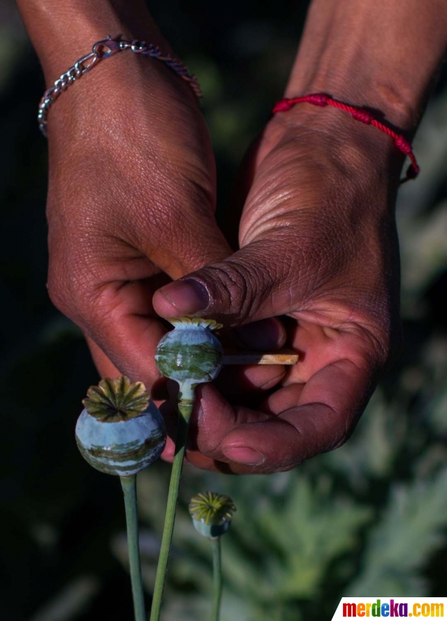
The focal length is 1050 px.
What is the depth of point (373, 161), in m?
0.471
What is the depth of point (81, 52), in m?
0.469
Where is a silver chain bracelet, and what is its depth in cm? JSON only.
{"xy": [101, 54], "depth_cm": 46.1}
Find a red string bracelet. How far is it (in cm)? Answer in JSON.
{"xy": [357, 117], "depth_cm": 48.1}
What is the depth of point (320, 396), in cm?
42.3
